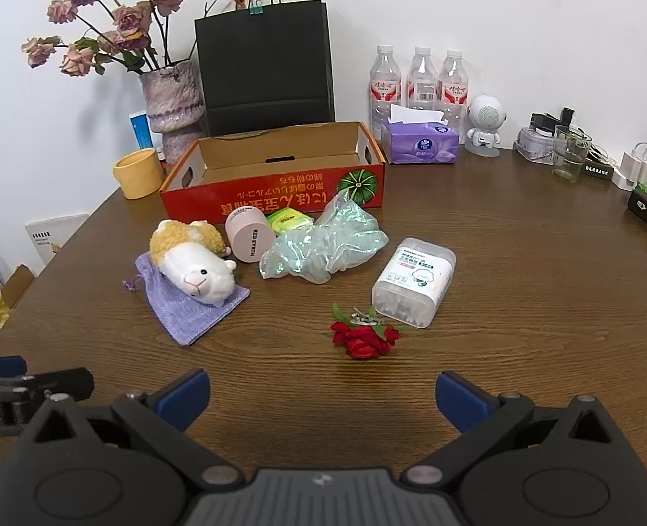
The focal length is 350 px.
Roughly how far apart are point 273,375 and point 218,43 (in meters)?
0.62

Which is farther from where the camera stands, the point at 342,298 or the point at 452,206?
the point at 452,206

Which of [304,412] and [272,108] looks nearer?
[304,412]

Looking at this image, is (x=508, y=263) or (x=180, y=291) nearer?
(x=180, y=291)

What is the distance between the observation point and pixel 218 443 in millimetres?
252

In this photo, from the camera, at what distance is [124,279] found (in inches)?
17.08

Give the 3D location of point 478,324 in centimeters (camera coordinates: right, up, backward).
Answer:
(16.1, -6.2, -33.1)

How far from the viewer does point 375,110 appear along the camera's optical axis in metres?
0.69

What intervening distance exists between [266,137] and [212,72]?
0.18m

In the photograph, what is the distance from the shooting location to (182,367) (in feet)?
1.03

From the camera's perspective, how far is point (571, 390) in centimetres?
25.5

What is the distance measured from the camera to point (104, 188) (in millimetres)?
923

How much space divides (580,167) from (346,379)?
0.67m

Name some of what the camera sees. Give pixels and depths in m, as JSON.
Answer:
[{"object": "red cardboard box", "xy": [277, 197], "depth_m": 0.495}, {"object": "lilac drawstring pouch", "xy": [190, 311], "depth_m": 0.359}, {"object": "wooden table", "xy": [534, 281], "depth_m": 0.374}, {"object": "plush alpaca", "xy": [193, 264], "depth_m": 0.339}]

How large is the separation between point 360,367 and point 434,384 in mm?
69

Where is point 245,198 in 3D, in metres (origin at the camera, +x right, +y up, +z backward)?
(-0.113, 0.095, -0.491)

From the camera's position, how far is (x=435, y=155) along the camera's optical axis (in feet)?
2.06

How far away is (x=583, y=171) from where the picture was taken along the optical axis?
629mm
